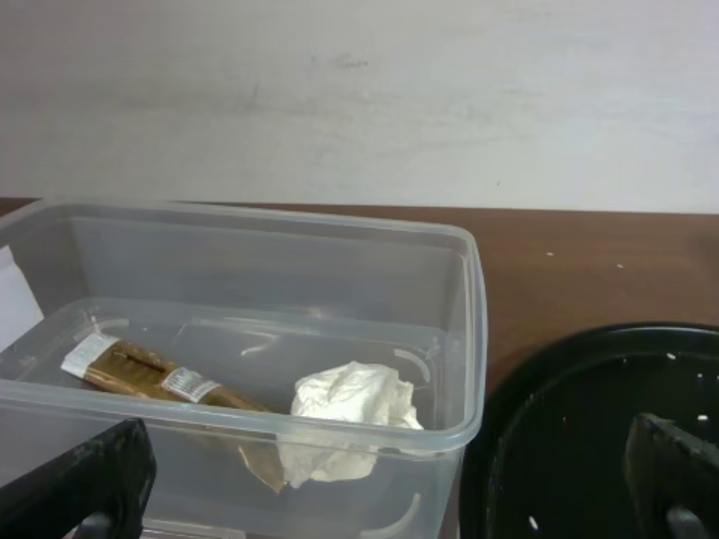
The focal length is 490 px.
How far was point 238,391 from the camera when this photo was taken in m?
0.34

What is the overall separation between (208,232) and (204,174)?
287 mm

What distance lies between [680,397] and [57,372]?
44.3 centimetres

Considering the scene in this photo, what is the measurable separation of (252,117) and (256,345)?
1.021ft

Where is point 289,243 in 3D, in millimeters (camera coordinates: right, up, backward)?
(-49, 19, -352)

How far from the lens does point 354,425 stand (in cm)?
18.2

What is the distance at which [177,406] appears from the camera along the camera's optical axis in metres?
0.19

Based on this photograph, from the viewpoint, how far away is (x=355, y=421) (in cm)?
25.8

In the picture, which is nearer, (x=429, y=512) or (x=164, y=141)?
(x=429, y=512)

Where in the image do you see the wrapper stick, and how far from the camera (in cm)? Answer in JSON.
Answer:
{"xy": [153, 373], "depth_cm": 31.8}

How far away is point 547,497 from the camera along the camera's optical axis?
0.26 metres

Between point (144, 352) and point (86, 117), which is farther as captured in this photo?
point (86, 117)

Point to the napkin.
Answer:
[349,412]

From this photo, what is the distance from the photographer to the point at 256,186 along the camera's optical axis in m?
0.62

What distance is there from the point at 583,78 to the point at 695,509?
0.57m

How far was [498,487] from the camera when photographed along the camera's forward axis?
26.9 centimetres

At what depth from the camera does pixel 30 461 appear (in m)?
0.24

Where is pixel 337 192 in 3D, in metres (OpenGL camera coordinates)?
(-0.027, 0.097, -0.620)

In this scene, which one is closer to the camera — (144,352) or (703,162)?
(144,352)

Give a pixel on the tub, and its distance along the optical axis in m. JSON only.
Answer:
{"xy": [408, 246], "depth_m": 0.332}
